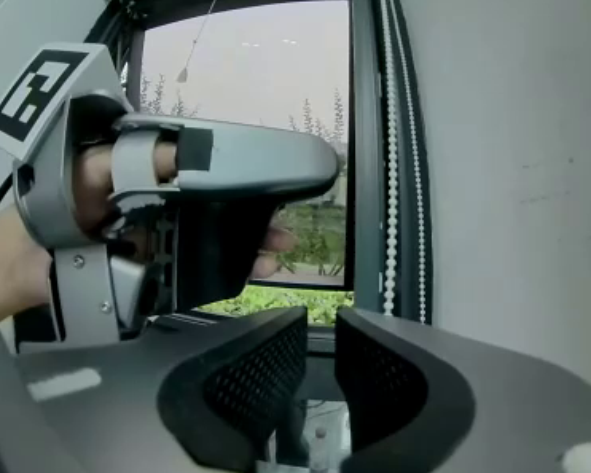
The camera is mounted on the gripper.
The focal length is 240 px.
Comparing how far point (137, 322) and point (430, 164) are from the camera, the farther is point (430, 164).
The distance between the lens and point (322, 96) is 19.7 in.
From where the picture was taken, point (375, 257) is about 11.0 in away.
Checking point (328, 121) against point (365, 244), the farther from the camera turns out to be point (328, 121).
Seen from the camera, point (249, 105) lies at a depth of 21.5 in.
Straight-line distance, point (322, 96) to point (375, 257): 16.5 in.
